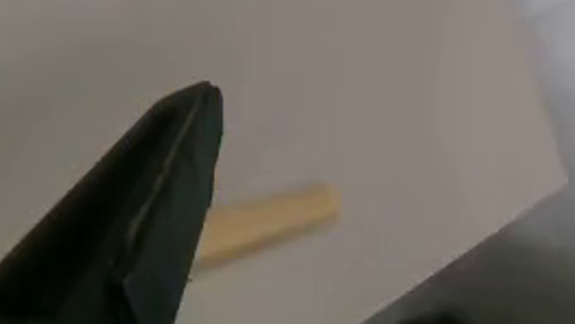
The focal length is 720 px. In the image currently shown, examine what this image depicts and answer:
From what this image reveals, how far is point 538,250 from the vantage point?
70.5 cm

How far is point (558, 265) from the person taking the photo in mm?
697

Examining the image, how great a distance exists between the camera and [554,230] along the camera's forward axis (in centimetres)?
69.4

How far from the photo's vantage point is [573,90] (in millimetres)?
663

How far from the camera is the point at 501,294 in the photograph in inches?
28.92

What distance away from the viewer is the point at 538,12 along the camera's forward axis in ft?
2.229
